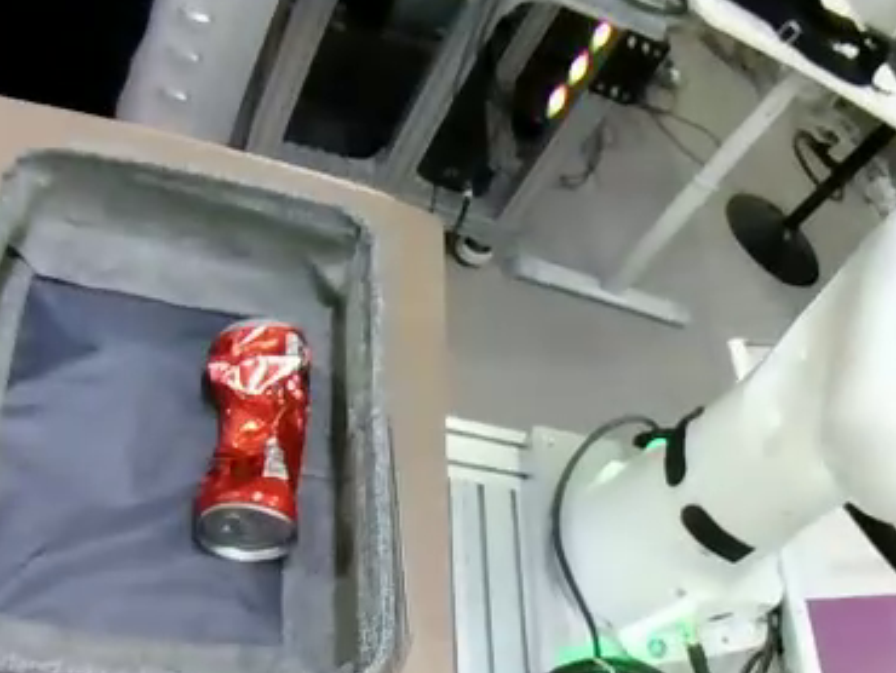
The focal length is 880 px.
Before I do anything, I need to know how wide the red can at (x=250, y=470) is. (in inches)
1.7in, roughly.
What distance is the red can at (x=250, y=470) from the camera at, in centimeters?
Roughly 41.1cm from the viewpoint.
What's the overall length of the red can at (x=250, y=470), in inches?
5.1in or so.
